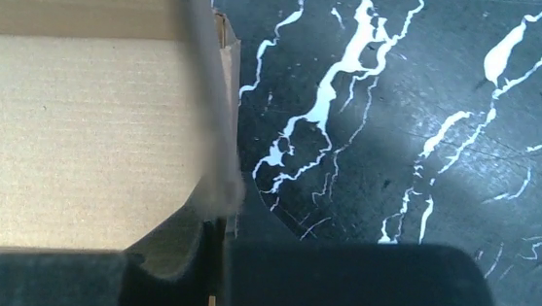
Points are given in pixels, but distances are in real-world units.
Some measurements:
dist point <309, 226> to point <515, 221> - 8.8 cm
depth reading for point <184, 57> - 15.9 cm
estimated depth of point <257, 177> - 21.0 cm
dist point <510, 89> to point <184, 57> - 13.7 cm
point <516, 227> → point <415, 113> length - 6.4 cm
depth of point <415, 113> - 19.2 cm
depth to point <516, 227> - 18.5 cm
